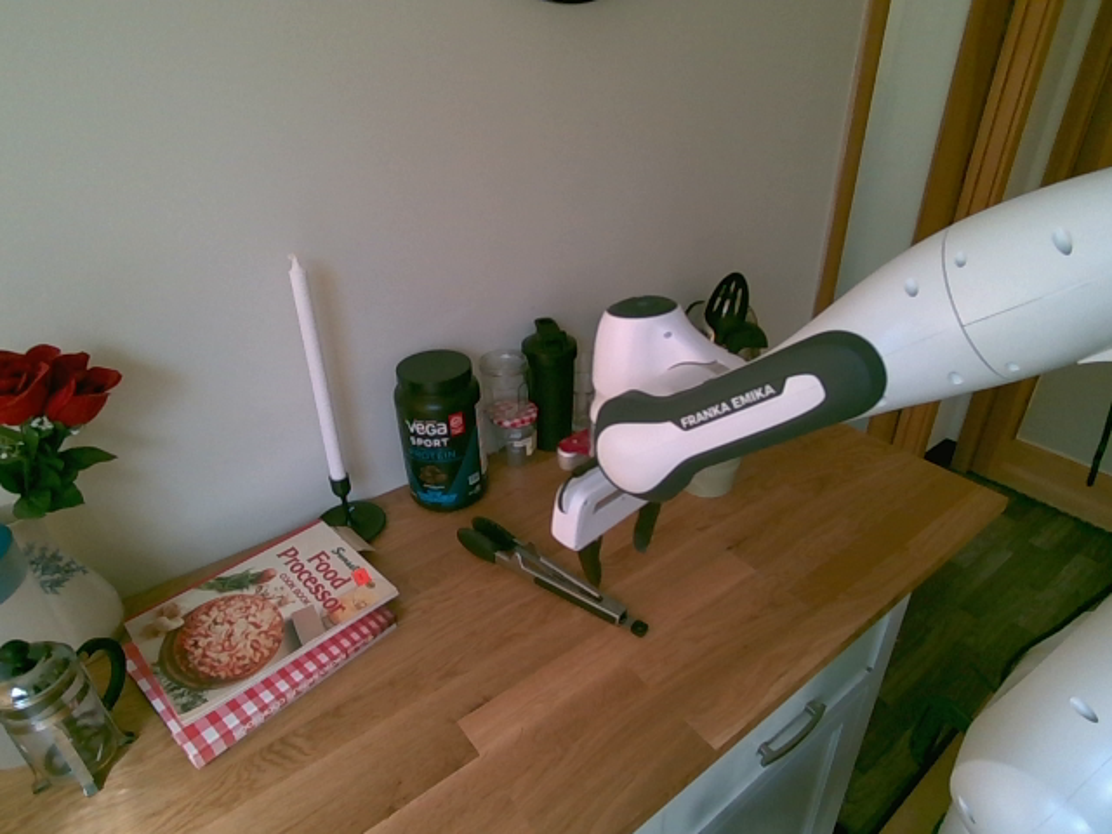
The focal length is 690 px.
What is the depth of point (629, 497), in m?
0.780
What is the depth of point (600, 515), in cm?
75.2
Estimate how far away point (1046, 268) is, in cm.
38.9
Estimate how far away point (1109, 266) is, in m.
0.371
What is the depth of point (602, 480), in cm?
73.3
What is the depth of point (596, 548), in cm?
79.0
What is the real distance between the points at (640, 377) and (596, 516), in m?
0.168
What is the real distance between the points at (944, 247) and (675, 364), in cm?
25.6
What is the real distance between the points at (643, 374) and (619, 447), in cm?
11.1
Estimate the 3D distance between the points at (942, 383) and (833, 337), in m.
0.076
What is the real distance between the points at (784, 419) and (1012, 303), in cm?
15.4
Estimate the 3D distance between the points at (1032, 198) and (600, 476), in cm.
44.7
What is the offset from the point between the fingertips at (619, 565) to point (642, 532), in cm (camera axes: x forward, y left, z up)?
0.7, -2.9, 4.0
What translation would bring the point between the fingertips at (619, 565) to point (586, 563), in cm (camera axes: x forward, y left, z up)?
-4.5, 4.3, 1.2
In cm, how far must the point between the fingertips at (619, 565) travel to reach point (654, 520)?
7.2
